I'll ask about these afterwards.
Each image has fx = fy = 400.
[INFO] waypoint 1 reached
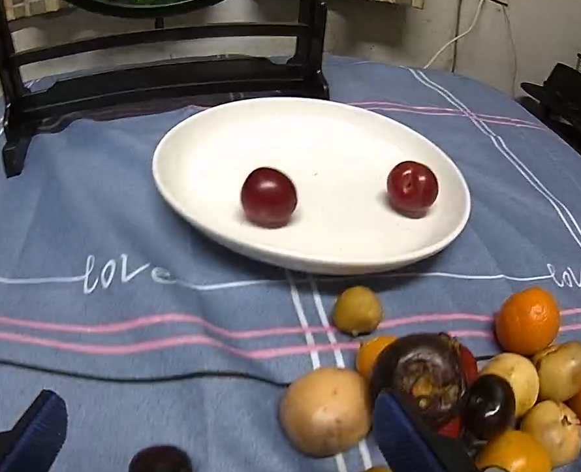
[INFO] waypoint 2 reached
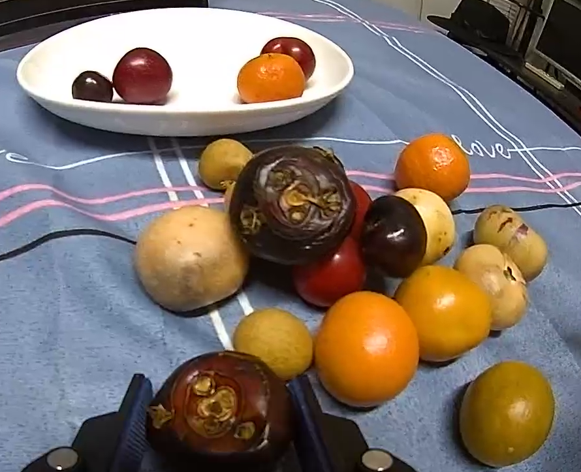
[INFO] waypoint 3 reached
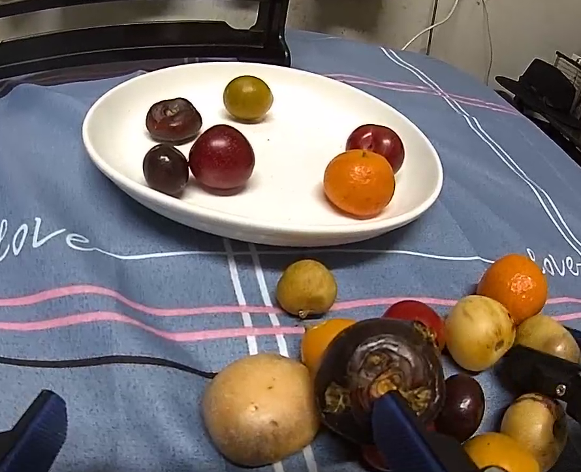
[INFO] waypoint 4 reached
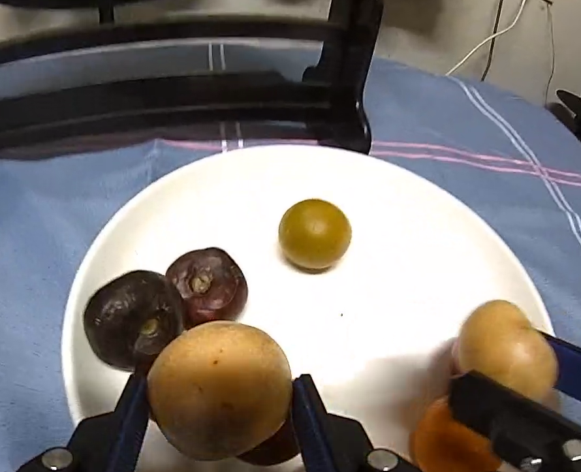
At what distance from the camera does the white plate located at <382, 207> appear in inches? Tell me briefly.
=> Depth: 10.2 inches.
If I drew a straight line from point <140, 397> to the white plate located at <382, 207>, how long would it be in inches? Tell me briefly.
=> They're about 7.9 inches apart.
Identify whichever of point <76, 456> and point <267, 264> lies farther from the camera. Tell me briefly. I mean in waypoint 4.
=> The farther one is point <267, 264>.
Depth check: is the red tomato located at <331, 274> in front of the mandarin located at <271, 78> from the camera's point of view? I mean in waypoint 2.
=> Yes
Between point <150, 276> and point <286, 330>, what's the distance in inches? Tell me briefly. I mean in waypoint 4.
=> 3.0 inches
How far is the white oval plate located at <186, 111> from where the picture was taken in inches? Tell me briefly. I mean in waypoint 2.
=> About 7.5 inches.
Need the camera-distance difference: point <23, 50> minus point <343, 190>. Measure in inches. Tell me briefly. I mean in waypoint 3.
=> 3.1 inches, approximately.
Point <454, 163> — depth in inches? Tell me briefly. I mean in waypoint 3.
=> Close to 13.8 inches.
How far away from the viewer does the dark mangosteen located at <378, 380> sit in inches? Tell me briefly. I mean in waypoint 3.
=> I'd estimate 4.7 inches.
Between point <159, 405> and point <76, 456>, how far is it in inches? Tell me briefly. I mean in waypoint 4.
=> Roughly 1.4 inches in a straight line.
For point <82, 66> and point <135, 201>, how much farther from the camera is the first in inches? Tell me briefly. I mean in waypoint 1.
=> My estimate is 24.8 inches.
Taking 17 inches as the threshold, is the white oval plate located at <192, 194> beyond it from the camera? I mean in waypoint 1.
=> No
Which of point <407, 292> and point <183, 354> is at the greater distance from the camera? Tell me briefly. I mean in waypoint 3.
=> The farther one is point <407, 292>.
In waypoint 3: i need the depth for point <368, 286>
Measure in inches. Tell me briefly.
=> The depth is 8.6 inches.
